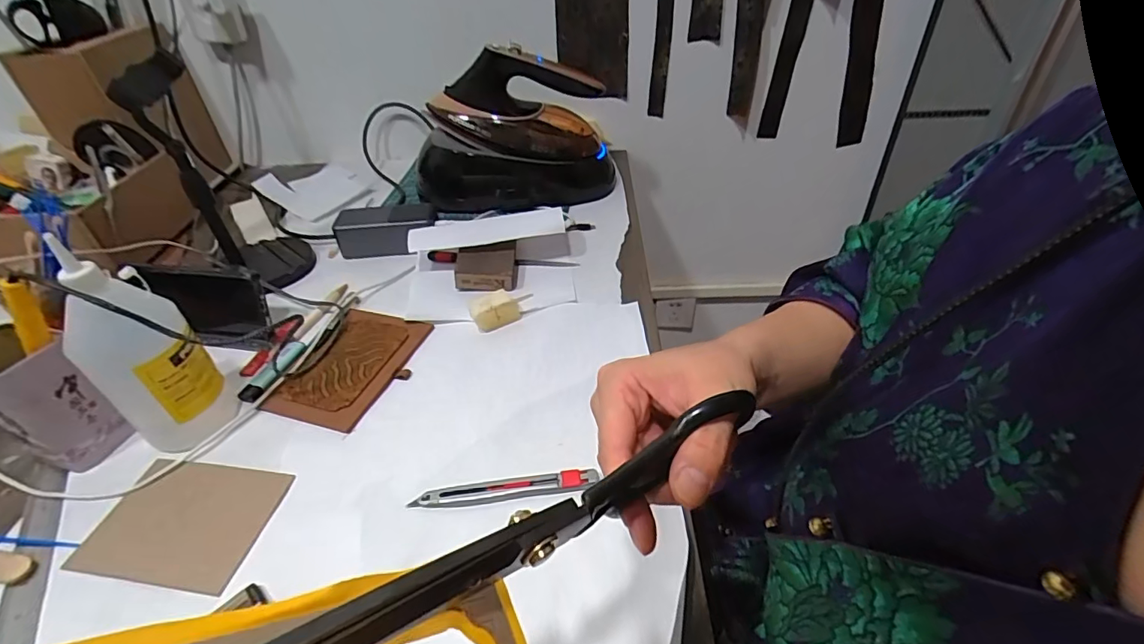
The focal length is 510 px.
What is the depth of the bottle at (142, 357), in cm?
43.2
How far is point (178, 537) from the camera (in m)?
0.411
